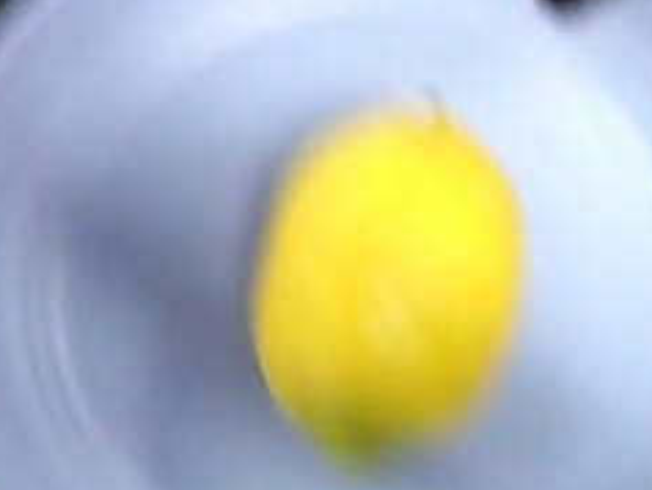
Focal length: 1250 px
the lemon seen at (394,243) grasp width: 5 cm
